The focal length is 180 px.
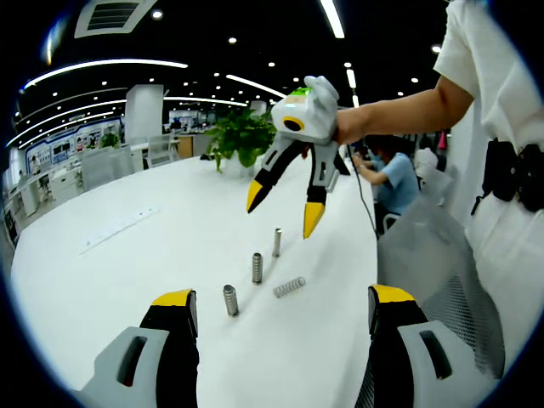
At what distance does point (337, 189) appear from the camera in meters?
0.742

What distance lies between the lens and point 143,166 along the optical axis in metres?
2.266

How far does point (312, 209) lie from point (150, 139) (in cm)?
304.0

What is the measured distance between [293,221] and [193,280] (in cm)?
28.6

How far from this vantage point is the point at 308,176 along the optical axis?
0.877 meters

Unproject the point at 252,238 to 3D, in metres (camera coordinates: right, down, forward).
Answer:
(-0.056, 0.067, 0.384)

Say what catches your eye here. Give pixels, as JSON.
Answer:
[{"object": "mesh chair", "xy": [442, 256]}]

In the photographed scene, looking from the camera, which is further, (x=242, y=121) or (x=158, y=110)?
(x=158, y=110)

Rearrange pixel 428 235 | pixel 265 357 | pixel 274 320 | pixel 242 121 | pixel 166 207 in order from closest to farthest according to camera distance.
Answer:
1. pixel 265 357
2. pixel 274 320
3. pixel 428 235
4. pixel 166 207
5. pixel 242 121

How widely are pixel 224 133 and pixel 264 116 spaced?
0.186m

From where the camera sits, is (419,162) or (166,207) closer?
(166,207)

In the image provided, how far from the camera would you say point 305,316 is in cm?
21.9

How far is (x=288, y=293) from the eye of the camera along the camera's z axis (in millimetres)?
257

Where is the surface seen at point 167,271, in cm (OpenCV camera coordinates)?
(-19.8, 11.3, 26.0)

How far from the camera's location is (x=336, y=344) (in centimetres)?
17.6

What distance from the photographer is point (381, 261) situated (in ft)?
1.149

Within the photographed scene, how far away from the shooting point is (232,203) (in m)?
0.531

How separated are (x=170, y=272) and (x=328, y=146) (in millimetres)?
325
